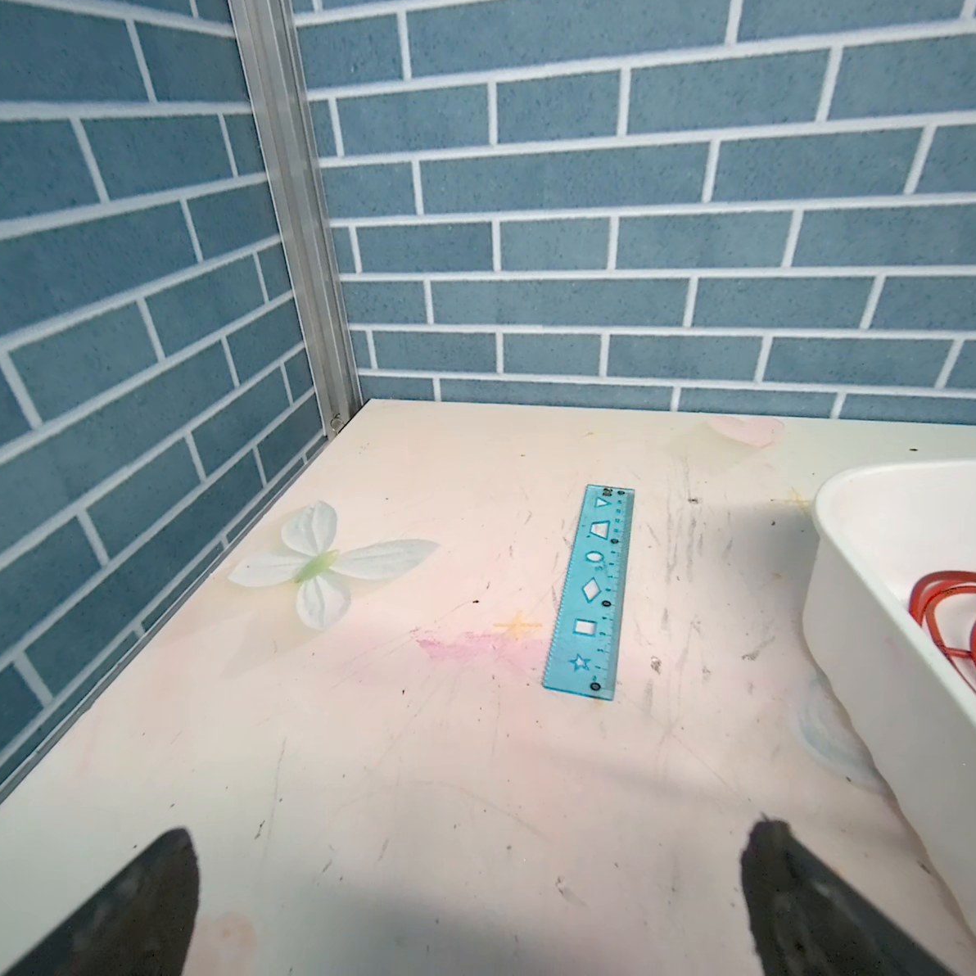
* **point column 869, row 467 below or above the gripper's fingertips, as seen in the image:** above
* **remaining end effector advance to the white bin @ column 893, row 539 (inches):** 6.4
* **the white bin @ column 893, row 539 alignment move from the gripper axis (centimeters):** 20.3 right / 3.1 down
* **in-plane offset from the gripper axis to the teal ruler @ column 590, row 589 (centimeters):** 6.9 right / 6.8 down
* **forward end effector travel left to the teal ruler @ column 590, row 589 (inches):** 7.2
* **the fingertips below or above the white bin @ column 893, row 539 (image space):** below
